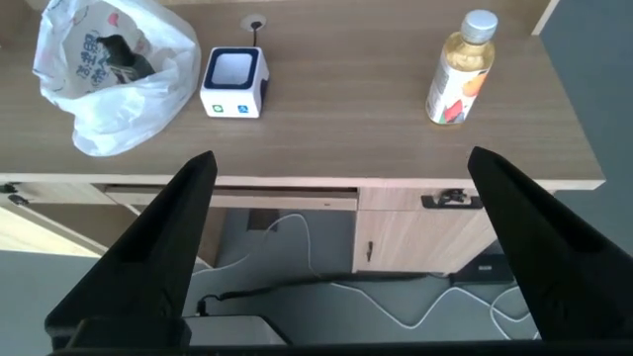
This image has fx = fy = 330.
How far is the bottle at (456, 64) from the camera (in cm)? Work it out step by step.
Physical span ≈ 6.6 cm
Edge pixels: (439, 59), (486, 74)
Span in the image = √((486 − 439)² + (74 − 59)²) = 49 px
Depth = focal length × physical span ÷ span in the image = 330 × 6.6 ÷ 49 = 44.4 cm
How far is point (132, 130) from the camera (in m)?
0.519
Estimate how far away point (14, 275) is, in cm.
123.8
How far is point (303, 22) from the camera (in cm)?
71.4
